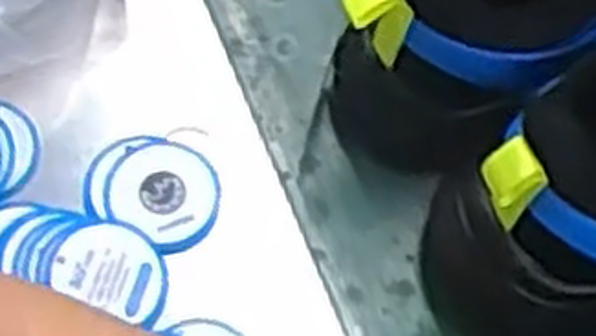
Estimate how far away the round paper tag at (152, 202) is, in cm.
54.4
